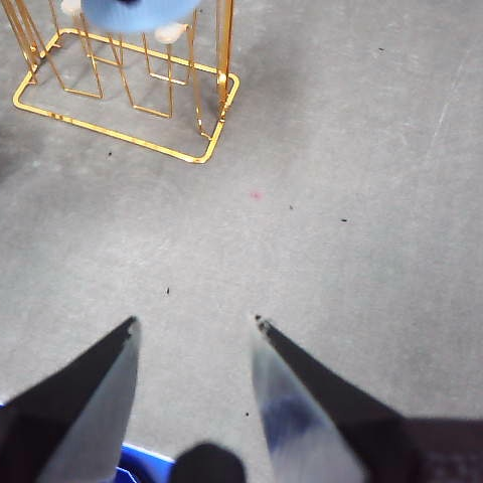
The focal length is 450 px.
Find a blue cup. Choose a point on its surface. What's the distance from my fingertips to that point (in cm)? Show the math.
Where the fingertips would meet: pixel (200, 327), depth ≈ 13.4 cm
Blue cup: pixel (120, 15), depth ≈ 26.2 cm
Forward = object depth - fingertip depth = 26.2 - 13.4 = 12.8 cm
Right of the fingertips ≈ -4.6 cm
Down from the fingertips ≈ -15.5 cm
Total distance = sqrt(forward^2 + right^2 + down^2) = sqrt(12.8^2 + (-4.6)^2 + (-15.5)^2) = 20.6 cm
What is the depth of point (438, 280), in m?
0.420
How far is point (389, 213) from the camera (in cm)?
44.9
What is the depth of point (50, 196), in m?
0.450
